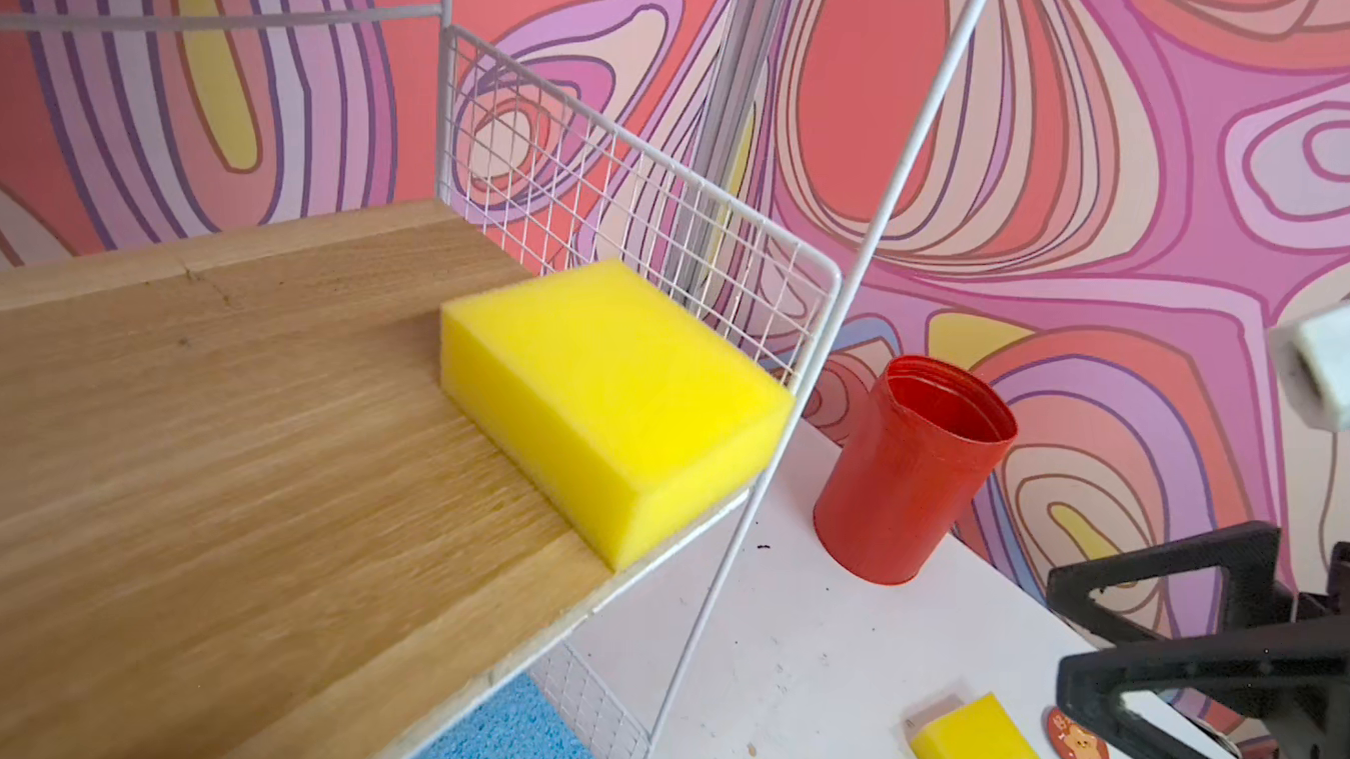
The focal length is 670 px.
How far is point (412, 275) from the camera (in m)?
0.256
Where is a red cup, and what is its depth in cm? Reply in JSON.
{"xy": [931, 437], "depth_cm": 48.6}
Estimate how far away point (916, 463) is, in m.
0.502
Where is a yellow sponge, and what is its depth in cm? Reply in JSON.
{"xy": [623, 404], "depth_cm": 18.7}
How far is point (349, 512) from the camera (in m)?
0.174
